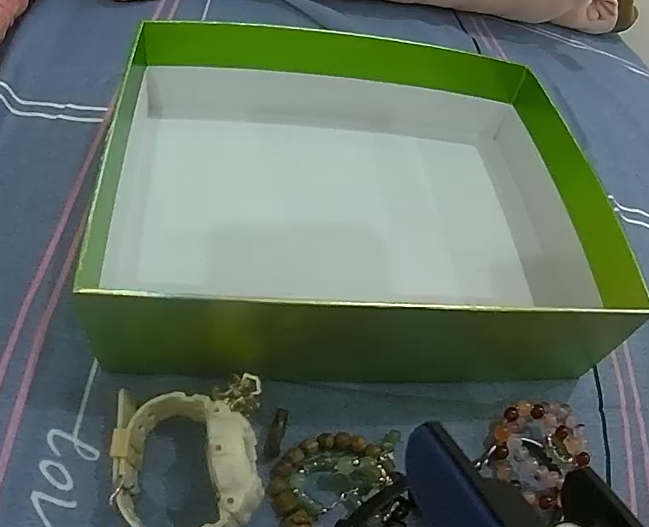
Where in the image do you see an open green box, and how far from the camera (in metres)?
[362, 334], 0.217 metres

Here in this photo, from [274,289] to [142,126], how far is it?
0.498ft

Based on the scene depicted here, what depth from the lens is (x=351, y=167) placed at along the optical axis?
0.35m

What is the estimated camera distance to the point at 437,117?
403mm

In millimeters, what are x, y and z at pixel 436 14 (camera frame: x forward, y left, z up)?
(533, -138, 271)

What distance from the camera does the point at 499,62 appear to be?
34.5 centimetres

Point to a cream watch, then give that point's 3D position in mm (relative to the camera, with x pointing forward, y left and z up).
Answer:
(190, 476), at (213, 56, -94)

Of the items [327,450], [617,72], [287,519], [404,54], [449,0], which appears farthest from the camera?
[617,72]

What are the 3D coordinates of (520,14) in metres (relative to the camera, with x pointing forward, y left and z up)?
(0.539, -0.245, 0.282)

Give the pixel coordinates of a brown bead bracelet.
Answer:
(304, 460)

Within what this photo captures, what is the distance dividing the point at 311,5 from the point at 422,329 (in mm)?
379

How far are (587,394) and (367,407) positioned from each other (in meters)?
0.14

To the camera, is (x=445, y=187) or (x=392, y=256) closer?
(x=392, y=256)

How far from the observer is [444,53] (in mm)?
342

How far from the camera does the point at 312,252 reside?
29.9 centimetres

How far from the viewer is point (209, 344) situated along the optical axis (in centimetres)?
21.4

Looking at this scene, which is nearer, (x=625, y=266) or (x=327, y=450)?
(x=327, y=450)

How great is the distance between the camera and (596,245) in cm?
28.2

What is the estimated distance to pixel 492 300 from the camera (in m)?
0.31

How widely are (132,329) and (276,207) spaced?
0.14 meters
